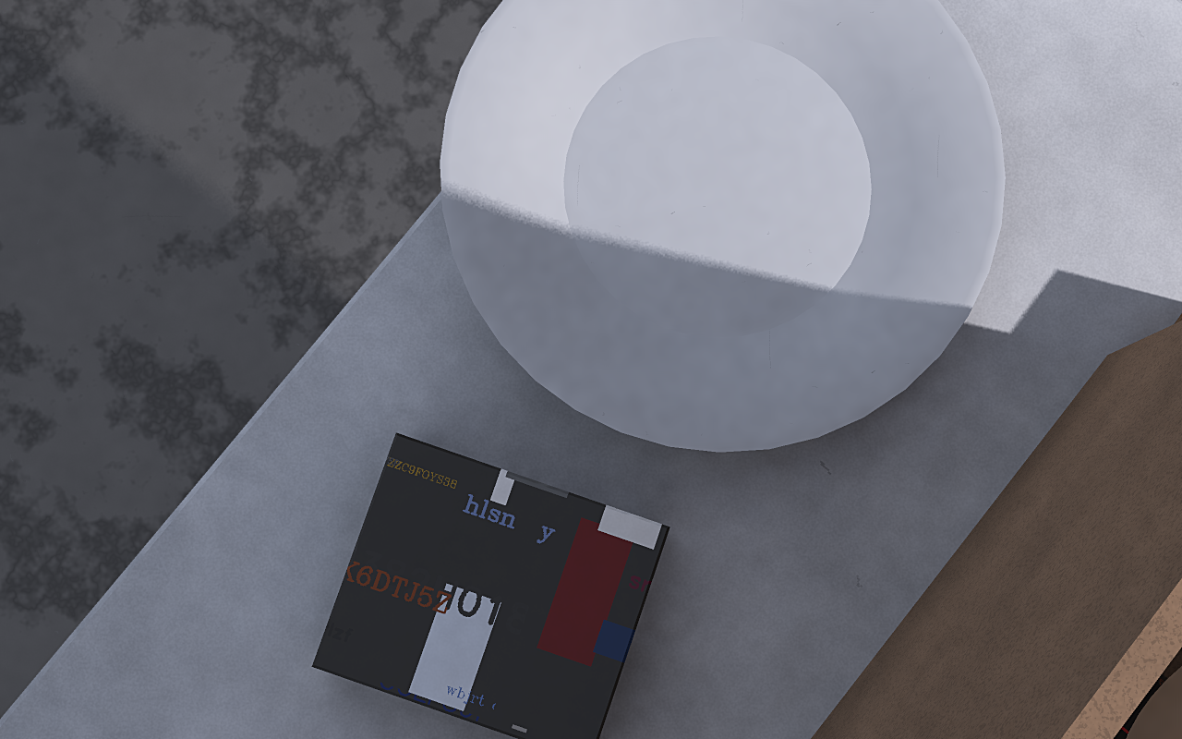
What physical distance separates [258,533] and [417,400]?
62 millimetres

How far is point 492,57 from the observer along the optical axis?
0.524 meters

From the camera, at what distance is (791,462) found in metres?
0.530

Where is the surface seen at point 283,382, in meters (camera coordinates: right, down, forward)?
(-0.094, 0.004, 0.532)

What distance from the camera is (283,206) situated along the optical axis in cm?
130.0

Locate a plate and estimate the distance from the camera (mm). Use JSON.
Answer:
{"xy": [723, 206], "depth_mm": 536}

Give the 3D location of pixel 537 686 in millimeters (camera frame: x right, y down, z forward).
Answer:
(-15, 90, 492)

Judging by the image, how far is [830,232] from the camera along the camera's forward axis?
0.536m

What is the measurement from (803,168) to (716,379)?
0.073 m

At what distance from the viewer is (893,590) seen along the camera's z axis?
525mm

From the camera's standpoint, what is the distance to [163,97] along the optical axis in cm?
131.0

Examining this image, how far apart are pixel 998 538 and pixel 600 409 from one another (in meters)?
0.118

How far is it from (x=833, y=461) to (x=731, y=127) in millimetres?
108

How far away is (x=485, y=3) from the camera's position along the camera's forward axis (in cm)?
132.3

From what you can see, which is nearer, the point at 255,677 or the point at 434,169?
the point at 255,677

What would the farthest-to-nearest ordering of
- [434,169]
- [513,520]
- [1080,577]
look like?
[434,169] → [513,520] → [1080,577]

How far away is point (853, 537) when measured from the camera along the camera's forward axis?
527 mm

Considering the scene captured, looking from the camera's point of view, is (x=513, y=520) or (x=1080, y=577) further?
(x=513, y=520)
